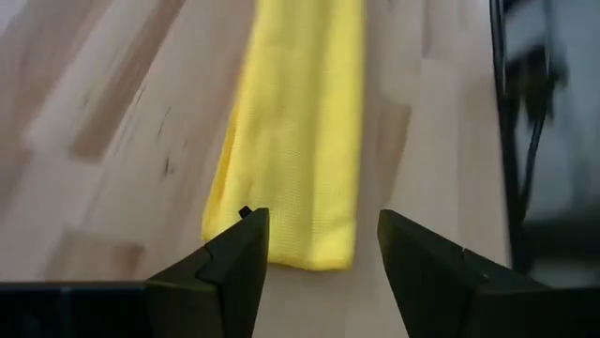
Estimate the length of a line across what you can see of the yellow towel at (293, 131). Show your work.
Actual span ≈ 9.5 cm
Opposite edges: (229, 128), (360, 136)
Span in the image = sqrt((360 - 229)^2 + (136 - 128)^2) = 131 px
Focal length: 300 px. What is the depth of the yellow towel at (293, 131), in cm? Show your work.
Depth = focal length * actual span / span in the image = 300 * 9.5 / 131 = 21.8 cm
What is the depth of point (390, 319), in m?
0.202
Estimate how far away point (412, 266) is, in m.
0.079
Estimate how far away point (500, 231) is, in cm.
25.7
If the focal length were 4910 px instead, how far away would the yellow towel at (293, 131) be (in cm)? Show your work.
Depth = focal length * actual span / span in the image = 4910 * 9.5 / 131 = 356.1 cm
